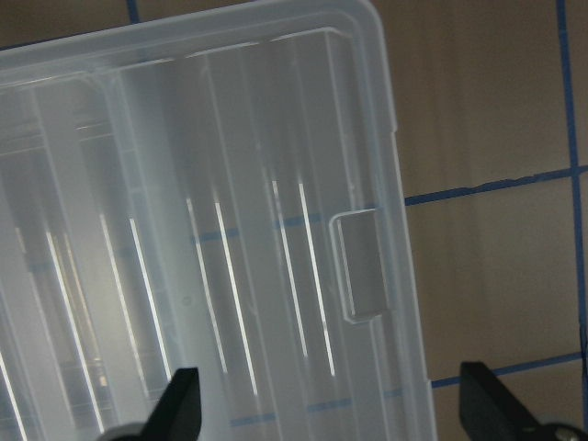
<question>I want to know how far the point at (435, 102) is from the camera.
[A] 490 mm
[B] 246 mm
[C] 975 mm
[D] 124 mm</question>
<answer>A</answer>
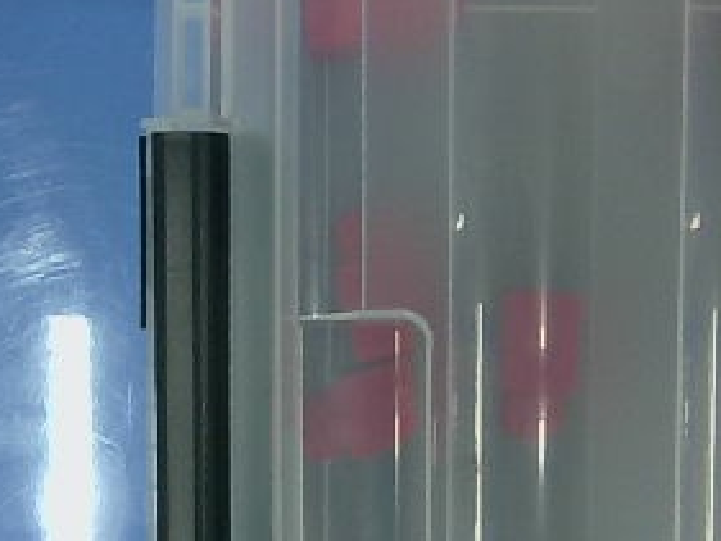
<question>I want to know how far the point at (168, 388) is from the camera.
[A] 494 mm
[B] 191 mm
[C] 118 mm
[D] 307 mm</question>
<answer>D</answer>
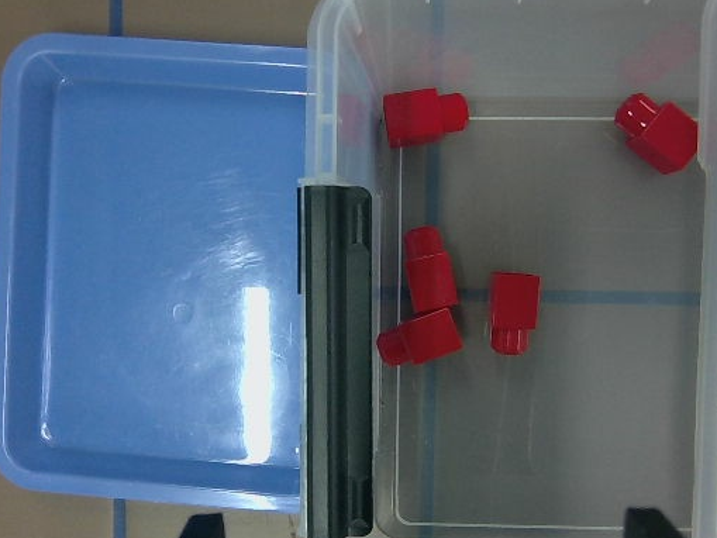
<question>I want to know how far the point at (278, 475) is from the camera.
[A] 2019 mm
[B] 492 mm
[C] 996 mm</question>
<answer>B</answer>
